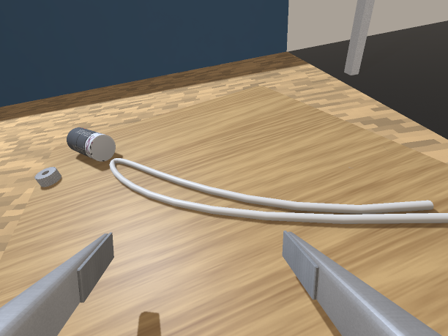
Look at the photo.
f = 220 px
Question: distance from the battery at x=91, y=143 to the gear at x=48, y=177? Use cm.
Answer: 5.9 centimeters

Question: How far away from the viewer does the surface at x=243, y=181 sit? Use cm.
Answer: 20.6 centimeters

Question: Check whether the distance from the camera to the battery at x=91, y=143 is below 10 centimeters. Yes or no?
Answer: no

